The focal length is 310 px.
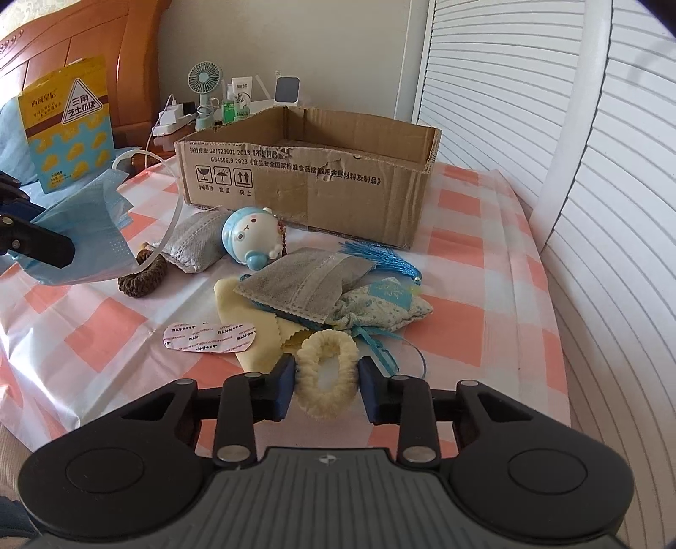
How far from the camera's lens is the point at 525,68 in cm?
35.9

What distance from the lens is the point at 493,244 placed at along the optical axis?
0.977 ft

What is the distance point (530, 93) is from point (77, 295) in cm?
66.9

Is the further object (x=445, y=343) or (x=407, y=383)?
(x=445, y=343)

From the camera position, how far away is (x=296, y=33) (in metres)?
0.768

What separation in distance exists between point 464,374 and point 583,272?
24.9cm

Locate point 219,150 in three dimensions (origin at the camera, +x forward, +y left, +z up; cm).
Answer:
(26.4, 10.1, 13.1)

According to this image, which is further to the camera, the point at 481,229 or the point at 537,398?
the point at 481,229

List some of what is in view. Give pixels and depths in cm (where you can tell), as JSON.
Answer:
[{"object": "checked cloth", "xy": [486, 304], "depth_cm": 22.7}, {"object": "cream scrunchie", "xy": [326, 372]}]

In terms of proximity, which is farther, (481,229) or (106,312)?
(481,229)

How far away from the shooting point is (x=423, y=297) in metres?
0.232

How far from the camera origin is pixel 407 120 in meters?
0.971

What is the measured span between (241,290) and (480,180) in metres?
0.417

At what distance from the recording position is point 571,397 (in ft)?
0.924

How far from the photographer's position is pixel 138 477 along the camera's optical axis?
0.042 metres

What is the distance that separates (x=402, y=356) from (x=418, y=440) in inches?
5.17

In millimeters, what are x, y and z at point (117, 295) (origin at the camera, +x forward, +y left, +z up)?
(217, 172, -5)

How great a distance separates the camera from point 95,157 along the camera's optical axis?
61.1 centimetres
